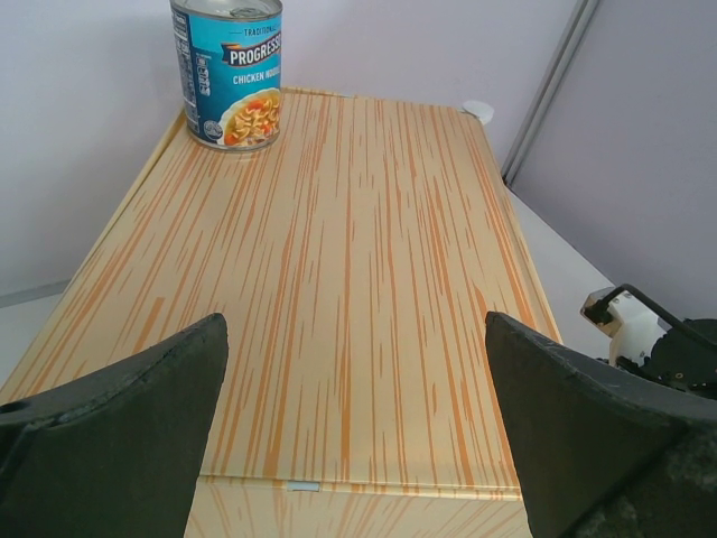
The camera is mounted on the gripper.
Tell me if the tool tip is pointed at the small pale-lidded can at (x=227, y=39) with no more than 4 cm of miss. (Y/N)
=> N
